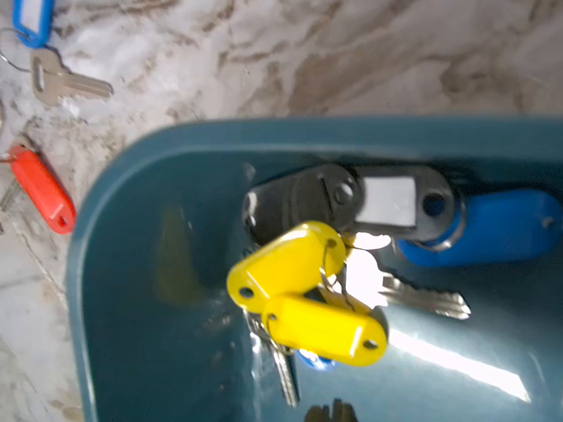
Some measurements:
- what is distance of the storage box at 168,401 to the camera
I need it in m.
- 0.13 m.
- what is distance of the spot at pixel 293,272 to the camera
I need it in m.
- 0.12 m.
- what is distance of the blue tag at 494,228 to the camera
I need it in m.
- 0.09 m.
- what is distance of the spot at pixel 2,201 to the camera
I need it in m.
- 0.23 m.
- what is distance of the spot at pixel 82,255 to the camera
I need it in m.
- 0.09 m.
